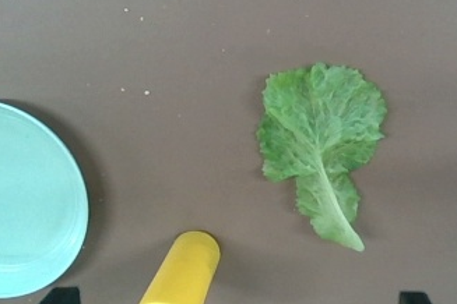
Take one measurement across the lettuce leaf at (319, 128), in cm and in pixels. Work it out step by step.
True span ~ 13.9 cm
Opposite edges: (305, 215), (331, 65)
Apparent span = sqrt((331 - 305)**2 + (215 - 65)**2) = 152 px
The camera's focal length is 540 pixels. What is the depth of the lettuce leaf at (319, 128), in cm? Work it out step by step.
Distance from the camera = focal length * true span / apparent span = 540 * 13.9 / 152 = 49.4 cm
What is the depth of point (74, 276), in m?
0.54
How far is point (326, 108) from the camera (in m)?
0.48
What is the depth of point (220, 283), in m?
0.54
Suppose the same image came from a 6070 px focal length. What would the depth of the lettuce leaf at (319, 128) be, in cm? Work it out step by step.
Distance from the camera = focal length * true span / apparent span = 6070 * 13.9 / 152 = 555.1 cm
